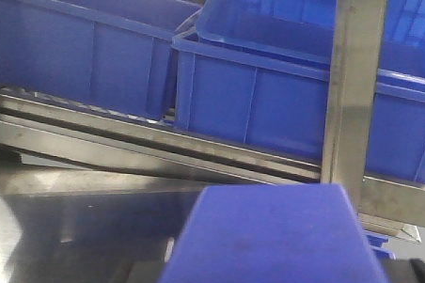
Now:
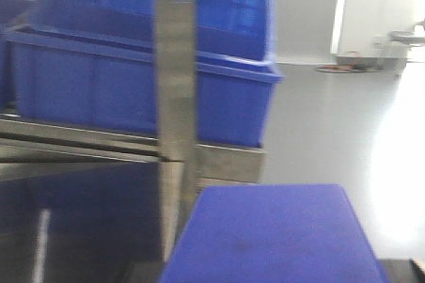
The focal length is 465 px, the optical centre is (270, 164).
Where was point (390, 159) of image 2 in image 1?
out of view
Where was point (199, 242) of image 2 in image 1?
on the gripper
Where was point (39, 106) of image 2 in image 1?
[197, 119]
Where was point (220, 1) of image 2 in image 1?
[392, 8]
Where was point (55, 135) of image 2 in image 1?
[211, 152]
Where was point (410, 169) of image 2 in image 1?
out of view
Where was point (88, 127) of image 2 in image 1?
[244, 145]
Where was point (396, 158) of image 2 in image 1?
out of view
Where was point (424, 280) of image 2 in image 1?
on the gripper
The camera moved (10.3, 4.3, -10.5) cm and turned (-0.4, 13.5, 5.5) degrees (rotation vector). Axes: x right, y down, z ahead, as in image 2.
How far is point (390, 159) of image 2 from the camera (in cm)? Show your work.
Same point in image 1: out of view, so can't triangulate
Depth ~ 270.2 cm
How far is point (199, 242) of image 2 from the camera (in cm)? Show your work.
Same point in image 1: it moves with the camera, so can't triangulate
Depth ~ 9.8 cm
